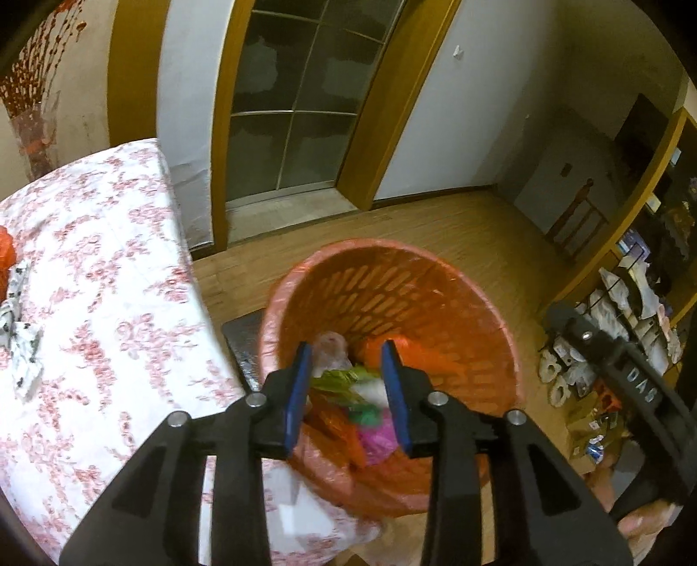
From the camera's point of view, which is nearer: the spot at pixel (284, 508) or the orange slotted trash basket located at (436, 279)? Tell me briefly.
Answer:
Pretty sure it's the spot at pixel (284, 508).
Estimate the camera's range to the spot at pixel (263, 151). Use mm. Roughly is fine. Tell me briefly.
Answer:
Roughly 1237mm.
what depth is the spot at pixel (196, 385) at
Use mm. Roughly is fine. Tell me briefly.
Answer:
The depth is 146mm.
